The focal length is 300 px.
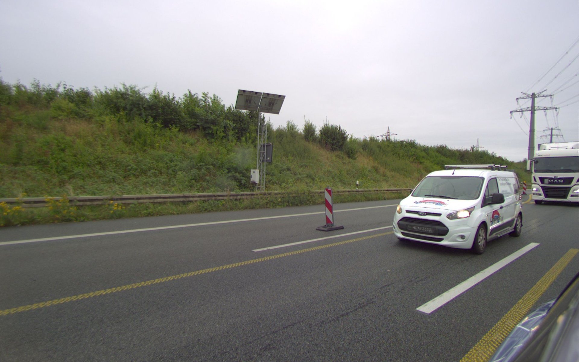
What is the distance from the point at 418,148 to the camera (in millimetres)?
46250

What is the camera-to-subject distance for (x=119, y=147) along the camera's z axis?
17080 mm

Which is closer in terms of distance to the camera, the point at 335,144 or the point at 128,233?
the point at 128,233

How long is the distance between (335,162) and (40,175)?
23.3 metres

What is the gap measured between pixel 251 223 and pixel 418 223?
5279mm

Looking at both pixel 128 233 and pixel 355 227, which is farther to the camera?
pixel 355 227

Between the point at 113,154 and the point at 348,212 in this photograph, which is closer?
the point at 348,212

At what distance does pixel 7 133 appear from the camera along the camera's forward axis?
14605 millimetres

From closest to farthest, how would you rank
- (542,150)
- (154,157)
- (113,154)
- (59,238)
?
(59,238) < (113,154) < (154,157) < (542,150)

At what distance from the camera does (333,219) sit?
10.7 m

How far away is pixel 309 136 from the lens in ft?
106

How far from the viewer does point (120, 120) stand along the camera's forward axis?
766 inches

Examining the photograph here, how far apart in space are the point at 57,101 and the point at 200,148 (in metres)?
8.47

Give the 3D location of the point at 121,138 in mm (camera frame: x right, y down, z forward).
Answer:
(-9861, -2283, 17983)

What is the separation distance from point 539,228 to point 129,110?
874 inches

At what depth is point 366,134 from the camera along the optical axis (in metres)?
40.5

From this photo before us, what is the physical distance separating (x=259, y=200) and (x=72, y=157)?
907 cm

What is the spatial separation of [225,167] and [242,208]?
5.69m

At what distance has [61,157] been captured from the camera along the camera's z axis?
46.2ft

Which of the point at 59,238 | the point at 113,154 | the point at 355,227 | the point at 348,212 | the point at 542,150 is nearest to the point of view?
the point at 59,238

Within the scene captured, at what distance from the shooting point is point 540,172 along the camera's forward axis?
18864 millimetres

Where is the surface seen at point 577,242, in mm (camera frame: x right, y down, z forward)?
(7022, 1516, 7216)

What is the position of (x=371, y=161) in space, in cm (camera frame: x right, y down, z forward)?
(994, -179, 3482)
